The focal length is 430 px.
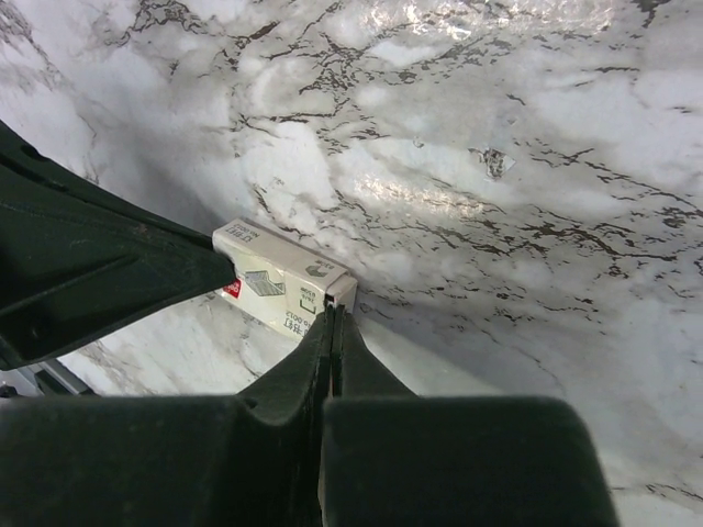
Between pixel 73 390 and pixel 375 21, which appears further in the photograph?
pixel 73 390

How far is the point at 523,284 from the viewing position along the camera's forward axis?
11.9 cm

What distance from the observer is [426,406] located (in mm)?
34

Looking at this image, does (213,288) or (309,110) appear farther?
(213,288)

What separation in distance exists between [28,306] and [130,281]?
0.117 feet

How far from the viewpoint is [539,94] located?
0.100 meters

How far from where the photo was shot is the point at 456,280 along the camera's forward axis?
13.1 cm

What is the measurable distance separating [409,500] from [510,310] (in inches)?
4.06

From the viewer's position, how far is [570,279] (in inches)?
4.37

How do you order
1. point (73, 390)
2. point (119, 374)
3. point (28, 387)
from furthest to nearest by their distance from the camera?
point (28, 387) → point (73, 390) → point (119, 374)

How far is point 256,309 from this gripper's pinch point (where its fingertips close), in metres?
0.043

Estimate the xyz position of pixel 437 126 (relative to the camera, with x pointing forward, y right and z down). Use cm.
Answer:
(11.6, 2.3, -3.8)

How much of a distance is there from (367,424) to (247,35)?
0.477ft

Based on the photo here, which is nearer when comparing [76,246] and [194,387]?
[76,246]

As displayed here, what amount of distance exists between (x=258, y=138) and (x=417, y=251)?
0.072 metres

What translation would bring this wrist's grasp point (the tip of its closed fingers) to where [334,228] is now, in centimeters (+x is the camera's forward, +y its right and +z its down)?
(0.2, -0.1, -3.3)

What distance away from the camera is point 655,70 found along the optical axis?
0.283 ft

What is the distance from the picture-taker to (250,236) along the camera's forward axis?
167 millimetres

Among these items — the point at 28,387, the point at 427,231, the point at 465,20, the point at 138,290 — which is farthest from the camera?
the point at 28,387

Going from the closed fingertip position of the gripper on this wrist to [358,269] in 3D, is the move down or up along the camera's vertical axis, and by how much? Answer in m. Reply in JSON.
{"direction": "up", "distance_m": 0.018}

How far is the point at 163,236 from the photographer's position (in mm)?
157

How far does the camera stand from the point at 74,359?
39.7 centimetres

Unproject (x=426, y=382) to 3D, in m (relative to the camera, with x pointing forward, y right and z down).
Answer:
(0.153, 0.026, 0.041)

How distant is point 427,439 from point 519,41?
0.320 ft

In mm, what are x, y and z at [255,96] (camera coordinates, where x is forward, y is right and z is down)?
(150, -35, -59)

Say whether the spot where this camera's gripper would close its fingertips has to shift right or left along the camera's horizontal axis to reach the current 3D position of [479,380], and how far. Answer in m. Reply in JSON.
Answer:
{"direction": "right", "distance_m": 0.047}

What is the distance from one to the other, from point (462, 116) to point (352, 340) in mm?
65
